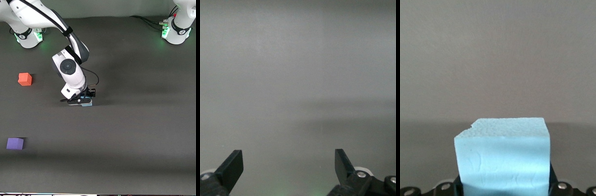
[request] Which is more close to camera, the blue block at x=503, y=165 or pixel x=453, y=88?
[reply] That would be the blue block at x=503, y=165.
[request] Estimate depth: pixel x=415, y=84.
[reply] 24.9 centimetres.
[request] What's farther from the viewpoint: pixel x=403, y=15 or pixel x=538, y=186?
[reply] That's pixel x=403, y=15.
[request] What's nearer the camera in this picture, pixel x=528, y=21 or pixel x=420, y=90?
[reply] I'd say pixel x=528, y=21.
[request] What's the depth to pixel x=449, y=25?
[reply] Roughly 23.4 centimetres from the viewpoint.
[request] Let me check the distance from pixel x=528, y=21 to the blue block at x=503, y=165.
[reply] Close to 16.3 centimetres.
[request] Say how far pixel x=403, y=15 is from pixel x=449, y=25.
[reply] Just about 5.9 centimetres.
